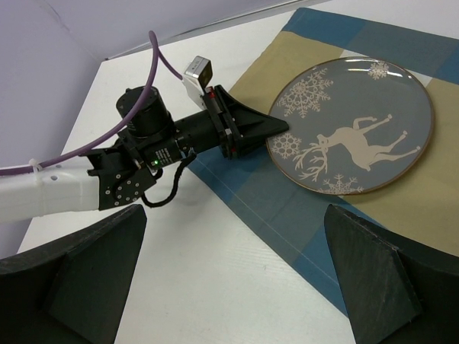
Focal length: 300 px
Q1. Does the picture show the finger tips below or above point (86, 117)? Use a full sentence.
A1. In the picture, the finger tips are below point (86, 117).

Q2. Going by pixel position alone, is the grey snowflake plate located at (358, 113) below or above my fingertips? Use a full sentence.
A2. The grey snowflake plate located at (358, 113) appears above the fingertips in the image.

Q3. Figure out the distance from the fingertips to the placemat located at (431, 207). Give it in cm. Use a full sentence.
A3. The Euclidean distance from the gripper fingertips to the placemat located at (431, 207) is 28.7 centimeters.

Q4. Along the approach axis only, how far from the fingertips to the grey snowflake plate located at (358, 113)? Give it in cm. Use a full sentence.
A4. The remaining forward travel before the fingers are even with the grey snowflake plate located at (358, 113) is 24.9 centimeters.

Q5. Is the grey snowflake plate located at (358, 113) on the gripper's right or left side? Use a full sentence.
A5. For alignment with the grey snowflake plate located at (358, 113), the direction of travel is right.

